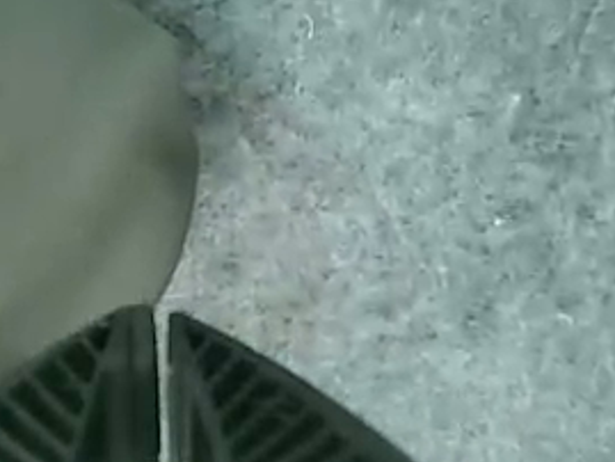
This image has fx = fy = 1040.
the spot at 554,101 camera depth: 20 cm
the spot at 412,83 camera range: 20 cm
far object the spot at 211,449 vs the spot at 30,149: the spot at 30,149
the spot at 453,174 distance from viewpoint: 20 cm
